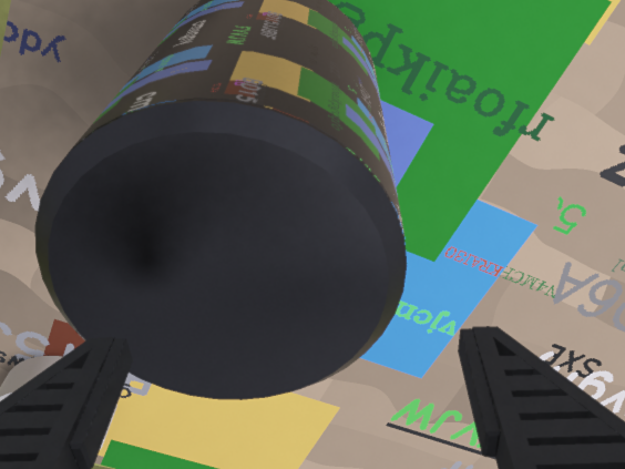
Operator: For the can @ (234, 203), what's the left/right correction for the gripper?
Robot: Left: 1.1 centimeters.
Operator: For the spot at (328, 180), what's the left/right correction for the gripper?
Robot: Right: 0.7 centimeters.
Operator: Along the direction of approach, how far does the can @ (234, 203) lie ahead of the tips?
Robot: 1.2 centimeters.
